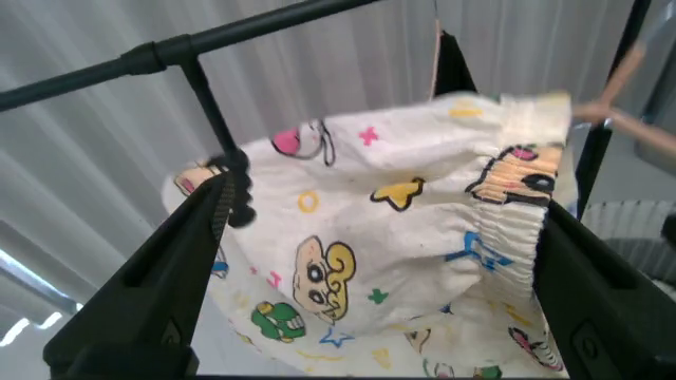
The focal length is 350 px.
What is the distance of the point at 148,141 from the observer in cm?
113.4

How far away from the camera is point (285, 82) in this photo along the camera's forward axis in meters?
1.12

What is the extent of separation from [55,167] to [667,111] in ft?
7.78

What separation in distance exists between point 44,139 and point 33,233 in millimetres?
437

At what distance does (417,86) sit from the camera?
1.25 m

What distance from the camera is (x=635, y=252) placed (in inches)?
38.62

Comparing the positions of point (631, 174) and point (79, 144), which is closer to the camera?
point (79, 144)

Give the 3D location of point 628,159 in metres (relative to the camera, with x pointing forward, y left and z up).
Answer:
(1.580, -1.383, 0.153)

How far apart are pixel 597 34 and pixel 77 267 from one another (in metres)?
2.25

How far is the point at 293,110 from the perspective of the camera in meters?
1.20

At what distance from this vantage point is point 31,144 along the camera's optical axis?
1.03 meters

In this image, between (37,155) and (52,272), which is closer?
(37,155)

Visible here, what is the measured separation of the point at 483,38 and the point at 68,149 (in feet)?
4.66

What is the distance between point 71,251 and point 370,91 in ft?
4.31

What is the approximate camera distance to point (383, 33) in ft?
3.56

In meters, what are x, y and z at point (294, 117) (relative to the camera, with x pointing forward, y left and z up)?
(1.213, 0.143, 0.264)

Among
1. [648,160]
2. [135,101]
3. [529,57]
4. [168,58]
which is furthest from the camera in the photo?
[648,160]

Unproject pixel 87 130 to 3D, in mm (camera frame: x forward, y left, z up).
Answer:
(1057, 772, 194)

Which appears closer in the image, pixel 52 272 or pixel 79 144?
pixel 79 144

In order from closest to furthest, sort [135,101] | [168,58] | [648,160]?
1. [168,58]
2. [135,101]
3. [648,160]

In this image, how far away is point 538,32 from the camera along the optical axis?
1.21 metres

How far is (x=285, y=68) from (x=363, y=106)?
32.5cm

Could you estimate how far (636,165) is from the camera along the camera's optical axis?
1.55 meters
